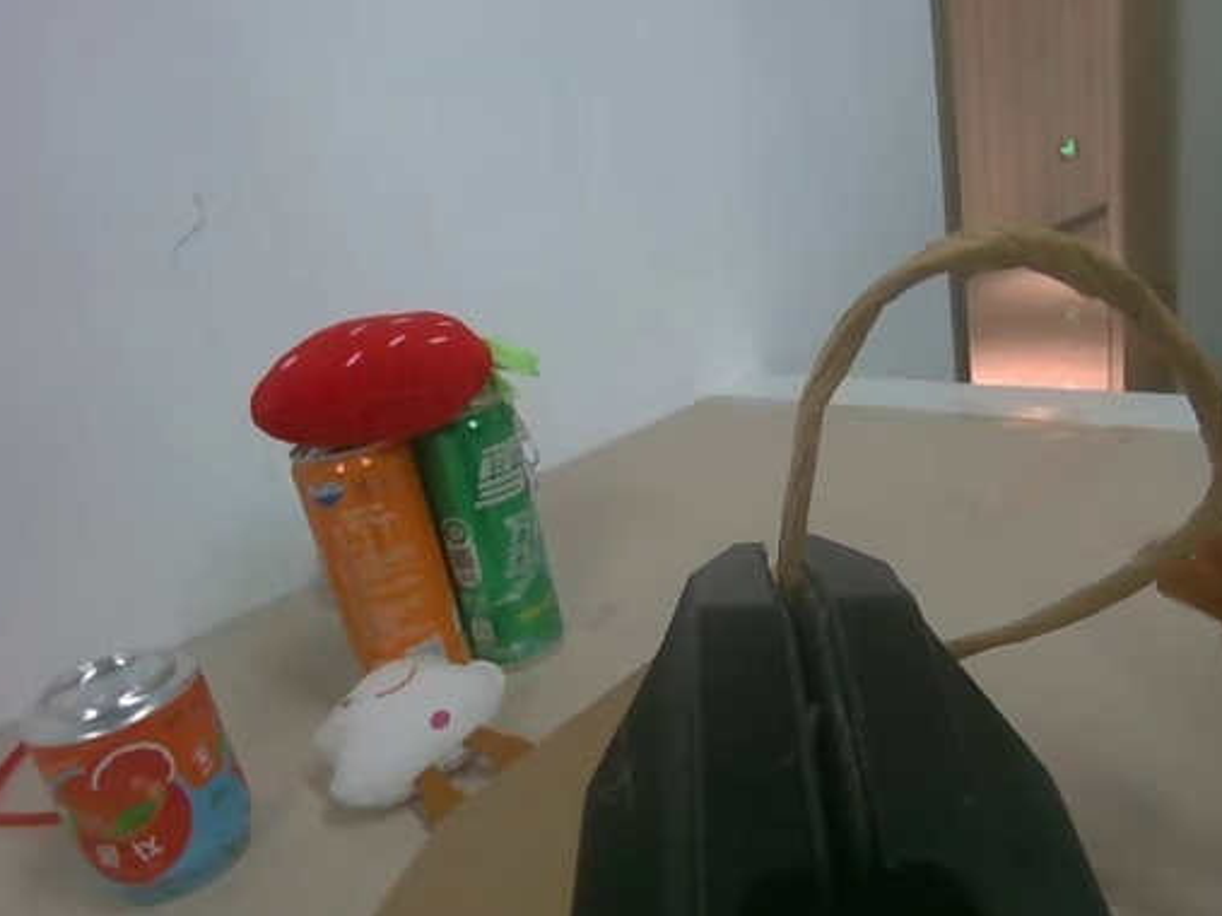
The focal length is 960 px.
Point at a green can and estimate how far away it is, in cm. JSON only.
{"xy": [492, 529], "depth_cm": 49.7}
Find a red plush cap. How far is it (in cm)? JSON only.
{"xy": [369, 374], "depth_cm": 44.3}
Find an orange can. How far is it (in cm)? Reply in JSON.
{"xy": [374, 553], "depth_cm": 46.5}
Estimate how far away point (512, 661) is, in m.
0.512
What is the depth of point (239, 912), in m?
0.370
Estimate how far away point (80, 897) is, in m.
0.393
